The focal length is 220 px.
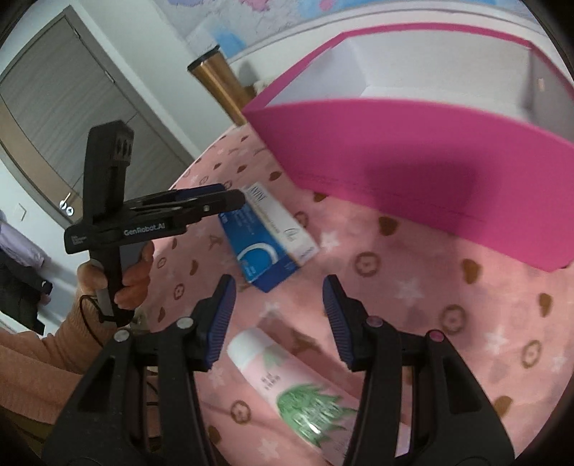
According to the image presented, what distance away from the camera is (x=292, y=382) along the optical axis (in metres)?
0.103

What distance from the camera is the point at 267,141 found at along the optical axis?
0.191 m

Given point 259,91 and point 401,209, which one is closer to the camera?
point 401,209

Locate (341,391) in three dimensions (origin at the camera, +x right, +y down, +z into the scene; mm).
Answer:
(36, 96, 96)

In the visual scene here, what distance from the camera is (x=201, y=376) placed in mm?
155

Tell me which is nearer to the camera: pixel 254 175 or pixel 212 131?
pixel 254 175

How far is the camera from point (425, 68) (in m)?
0.195

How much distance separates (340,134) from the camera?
0.127m

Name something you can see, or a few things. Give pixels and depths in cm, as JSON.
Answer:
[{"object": "carton", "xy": [266, 240], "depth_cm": 18.1}]

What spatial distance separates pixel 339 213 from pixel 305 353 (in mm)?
121

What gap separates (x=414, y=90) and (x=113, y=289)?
1.460ft

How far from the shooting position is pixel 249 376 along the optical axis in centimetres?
11.3

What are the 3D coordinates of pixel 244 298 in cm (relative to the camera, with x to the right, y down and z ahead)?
(-3.0, 6.6, 18.7)

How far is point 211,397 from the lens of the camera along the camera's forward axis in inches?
5.45

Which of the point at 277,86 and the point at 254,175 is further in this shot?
the point at 254,175

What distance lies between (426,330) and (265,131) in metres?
0.195

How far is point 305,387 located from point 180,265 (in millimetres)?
219

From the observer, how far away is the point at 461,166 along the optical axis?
0.080 metres
